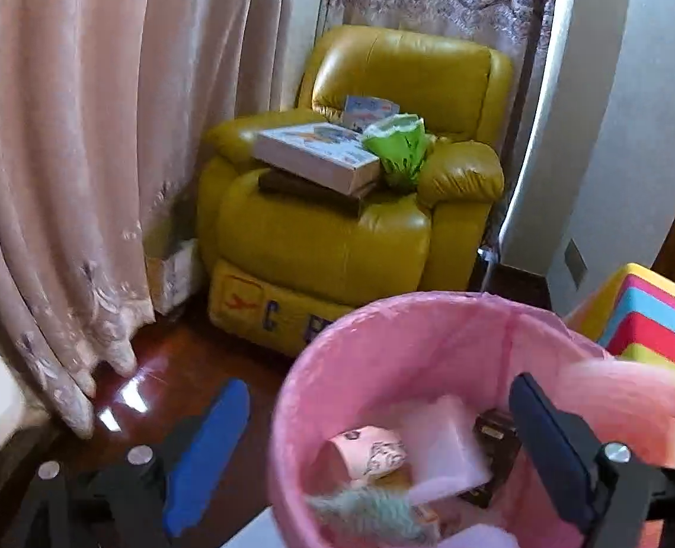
What's the distance to point (154, 226) from the camera position in m?
=> 1.078 meters
Judging by depth only, is point (73, 340) nearer to the viewer than point (239, 419)? Reply YES or NO.
=> NO
Which has the lower depth value, point (403, 15) or point (469, 182)?
=> point (469, 182)
